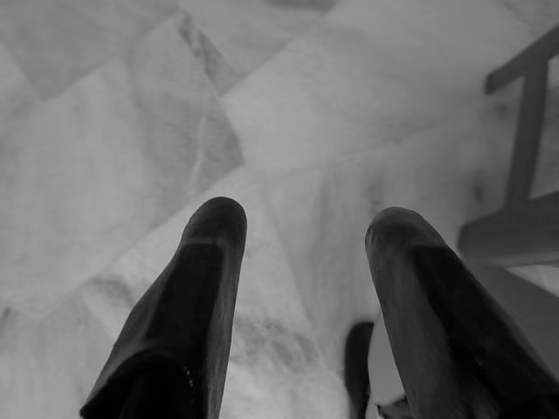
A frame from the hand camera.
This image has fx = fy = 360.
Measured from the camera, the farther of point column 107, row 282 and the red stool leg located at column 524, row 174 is point column 107, row 282.
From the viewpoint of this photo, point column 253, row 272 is 59.0 cm away.
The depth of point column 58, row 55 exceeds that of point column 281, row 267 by 16.1 cm.
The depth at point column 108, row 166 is 63.7 cm.
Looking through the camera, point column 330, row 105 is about 63.0 cm away.
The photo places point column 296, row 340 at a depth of 57.0 cm.
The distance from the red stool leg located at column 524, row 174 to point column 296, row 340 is 40.2 cm.
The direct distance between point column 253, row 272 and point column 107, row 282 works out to 25.0 cm.
